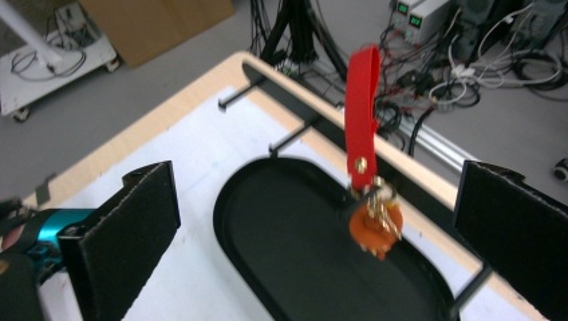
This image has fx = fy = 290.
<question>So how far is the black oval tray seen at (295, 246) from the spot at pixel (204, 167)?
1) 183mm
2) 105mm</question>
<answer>1)</answer>
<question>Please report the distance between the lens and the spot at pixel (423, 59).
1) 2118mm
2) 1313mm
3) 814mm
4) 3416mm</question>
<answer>2)</answer>
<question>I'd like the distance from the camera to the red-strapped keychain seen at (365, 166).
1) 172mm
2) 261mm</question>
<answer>1)</answer>
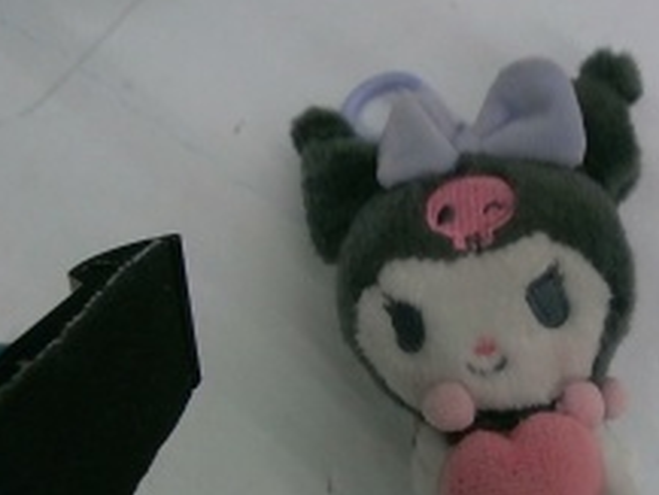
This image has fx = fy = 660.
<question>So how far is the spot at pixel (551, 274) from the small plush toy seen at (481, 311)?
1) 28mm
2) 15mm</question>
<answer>2)</answer>
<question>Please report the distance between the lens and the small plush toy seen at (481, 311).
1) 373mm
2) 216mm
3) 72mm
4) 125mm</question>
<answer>4)</answer>
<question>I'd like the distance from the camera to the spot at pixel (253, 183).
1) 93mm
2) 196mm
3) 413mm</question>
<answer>2)</answer>
